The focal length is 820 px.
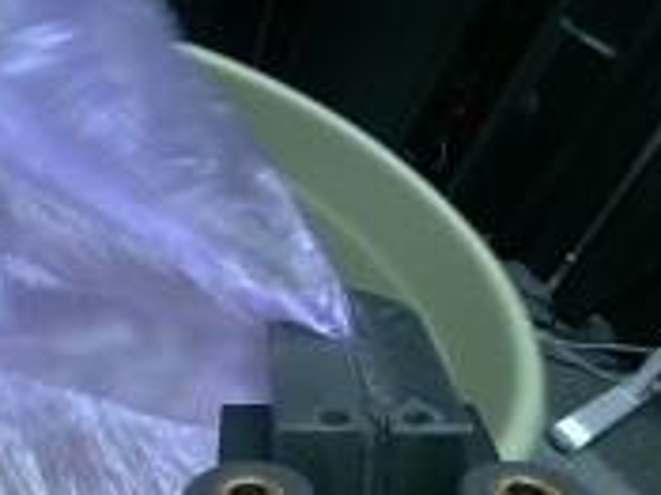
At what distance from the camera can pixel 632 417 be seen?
6.456ft

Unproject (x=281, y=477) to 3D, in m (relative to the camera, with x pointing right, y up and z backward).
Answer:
(-0.005, -0.021, -0.073)

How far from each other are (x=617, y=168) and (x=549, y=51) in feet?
2.069

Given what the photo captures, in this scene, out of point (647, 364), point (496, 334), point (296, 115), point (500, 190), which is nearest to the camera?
point (496, 334)

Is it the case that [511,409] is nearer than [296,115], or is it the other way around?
[511,409]

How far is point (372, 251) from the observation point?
295 millimetres

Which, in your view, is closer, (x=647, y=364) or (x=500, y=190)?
(x=647, y=364)

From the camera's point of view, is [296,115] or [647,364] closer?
[296,115]

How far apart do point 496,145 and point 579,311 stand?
725mm

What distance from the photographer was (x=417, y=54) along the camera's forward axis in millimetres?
1605

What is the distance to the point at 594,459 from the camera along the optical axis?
1764mm

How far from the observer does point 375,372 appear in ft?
0.313

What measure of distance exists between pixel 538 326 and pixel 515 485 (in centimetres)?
209.7

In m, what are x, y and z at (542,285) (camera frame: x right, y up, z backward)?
(0.573, -0.106, -2.295)

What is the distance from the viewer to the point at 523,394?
0.216m

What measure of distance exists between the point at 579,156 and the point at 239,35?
3.254 feet

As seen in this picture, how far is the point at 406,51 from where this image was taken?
1.609 metres

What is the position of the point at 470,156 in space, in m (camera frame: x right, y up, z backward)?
(0.276, 0.179, -1.686)

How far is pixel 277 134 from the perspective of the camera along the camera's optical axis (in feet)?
1.013

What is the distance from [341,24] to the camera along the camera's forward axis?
1624 mm

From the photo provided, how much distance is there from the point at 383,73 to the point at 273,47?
0.231m

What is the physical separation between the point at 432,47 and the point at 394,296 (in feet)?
4.513

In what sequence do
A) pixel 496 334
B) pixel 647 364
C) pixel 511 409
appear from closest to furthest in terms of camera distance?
pixel 511 409 < pixel 496 334 < pixel 647 364
